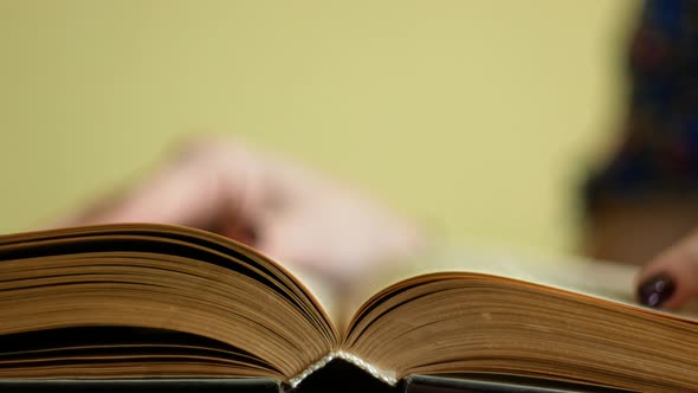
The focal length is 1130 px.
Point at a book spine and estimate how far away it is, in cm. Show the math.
Location: (349, 359)
Edge pixels: (291, 378), (394, 372)
Apparent span = sqrt((394 - 291)^2 + (378 - 372)^2) = 103 px
Real span: about 3.3 cm
Depth = focal length * real span / apparent span = 1130 * 3.3 / 103 = 36.2 cm
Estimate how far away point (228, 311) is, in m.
0.364
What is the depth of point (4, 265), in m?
0.369
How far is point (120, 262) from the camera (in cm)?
36.4
